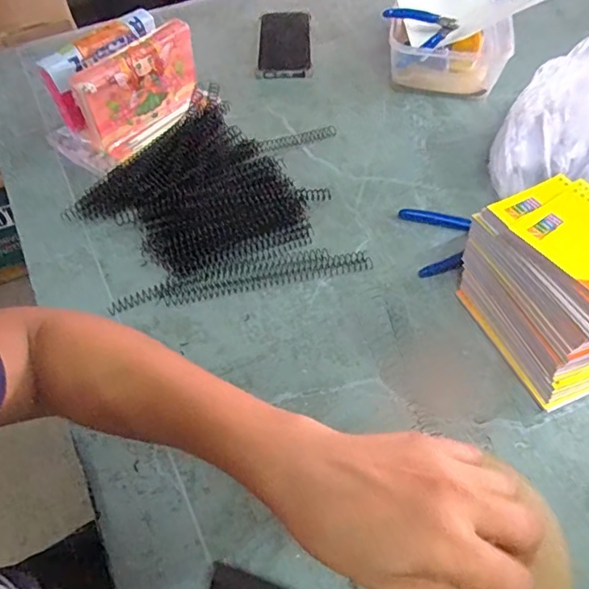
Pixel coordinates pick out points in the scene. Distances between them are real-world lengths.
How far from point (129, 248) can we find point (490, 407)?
1.262ft

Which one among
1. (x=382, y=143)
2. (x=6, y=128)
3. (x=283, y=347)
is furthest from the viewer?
(x=6, y=128)

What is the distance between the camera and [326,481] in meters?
0.22

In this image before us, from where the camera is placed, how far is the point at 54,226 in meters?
0.56

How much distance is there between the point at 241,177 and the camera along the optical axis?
1.835 feet

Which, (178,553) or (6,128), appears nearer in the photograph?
(178,553)

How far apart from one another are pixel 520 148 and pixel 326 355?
1.054 feet

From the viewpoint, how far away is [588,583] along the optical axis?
1.153ft

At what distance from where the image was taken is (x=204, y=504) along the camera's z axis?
0.39m

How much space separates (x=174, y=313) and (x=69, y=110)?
31.0 centimetres

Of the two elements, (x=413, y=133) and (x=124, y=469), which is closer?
(x=124, y=469)

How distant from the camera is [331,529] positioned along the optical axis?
0.703 ft

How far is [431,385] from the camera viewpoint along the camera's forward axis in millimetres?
434

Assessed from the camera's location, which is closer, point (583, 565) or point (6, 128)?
point (583, 565)

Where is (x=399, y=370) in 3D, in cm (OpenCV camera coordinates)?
(9.2, 6.6, 44.5)

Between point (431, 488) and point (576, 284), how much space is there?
0.22 metres

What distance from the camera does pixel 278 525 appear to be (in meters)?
0.38

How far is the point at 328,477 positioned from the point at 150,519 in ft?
0.73

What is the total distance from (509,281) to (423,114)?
34.8cm

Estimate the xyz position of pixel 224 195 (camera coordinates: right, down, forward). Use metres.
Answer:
(-0.076, -0.107, 0.541)

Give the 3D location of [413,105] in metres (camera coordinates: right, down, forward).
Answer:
(0.164, -0.262, 0.693)

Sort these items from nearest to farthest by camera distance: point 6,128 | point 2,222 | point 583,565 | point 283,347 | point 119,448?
1. point 583,565
2. point 119,448
3. point 283,347
4. point 6,128
5. point 2,222

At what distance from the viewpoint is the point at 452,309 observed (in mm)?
484
